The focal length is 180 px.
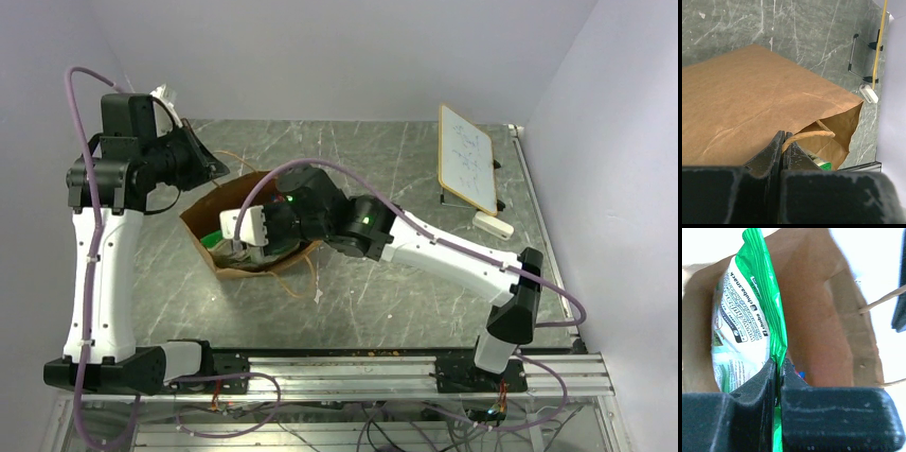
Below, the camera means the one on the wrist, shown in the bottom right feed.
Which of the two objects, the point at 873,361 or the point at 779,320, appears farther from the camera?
the point at 873,361

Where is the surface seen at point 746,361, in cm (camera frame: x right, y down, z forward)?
(-4.3, 1.9, 16.2)

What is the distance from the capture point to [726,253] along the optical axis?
0.424 m

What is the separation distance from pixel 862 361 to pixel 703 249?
39.8 cm

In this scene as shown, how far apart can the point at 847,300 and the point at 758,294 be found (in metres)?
0.115

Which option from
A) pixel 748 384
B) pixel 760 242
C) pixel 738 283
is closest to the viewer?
pixel 748 384

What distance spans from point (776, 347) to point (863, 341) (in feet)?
0.381

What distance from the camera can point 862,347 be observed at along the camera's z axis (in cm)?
20.9

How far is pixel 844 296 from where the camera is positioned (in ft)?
0.695

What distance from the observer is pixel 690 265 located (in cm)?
37.4

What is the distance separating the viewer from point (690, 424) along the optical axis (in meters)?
0.029

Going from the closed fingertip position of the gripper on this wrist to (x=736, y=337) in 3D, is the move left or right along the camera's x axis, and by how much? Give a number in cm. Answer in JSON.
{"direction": "left", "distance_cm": 4.4}

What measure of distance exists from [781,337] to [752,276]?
1.99 inches

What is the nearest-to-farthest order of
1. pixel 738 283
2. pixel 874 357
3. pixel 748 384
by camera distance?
pixel 748 384, pixel 738 283, pixel 874 357

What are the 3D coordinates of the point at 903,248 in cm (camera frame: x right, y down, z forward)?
(6.6, -5.5, 11.2)

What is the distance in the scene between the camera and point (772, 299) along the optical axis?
0.396 ft

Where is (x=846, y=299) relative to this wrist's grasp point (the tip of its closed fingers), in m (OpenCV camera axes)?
(0.068, -0.062, 0.062)

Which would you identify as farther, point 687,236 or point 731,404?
point 687,236

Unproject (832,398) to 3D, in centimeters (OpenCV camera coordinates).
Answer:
(0.7, 1.1, 3.3)

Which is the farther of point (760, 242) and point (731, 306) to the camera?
point (731, 306)

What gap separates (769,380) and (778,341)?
0.043m

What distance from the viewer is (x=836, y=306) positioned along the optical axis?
22.7 cm

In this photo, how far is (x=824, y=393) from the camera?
34mm

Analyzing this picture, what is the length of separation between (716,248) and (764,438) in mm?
453

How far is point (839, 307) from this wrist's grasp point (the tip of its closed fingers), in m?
0.112

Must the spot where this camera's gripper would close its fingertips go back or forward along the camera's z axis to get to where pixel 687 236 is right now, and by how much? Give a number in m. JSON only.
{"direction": "forward", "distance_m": 0.223}

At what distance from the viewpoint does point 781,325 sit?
0.123m
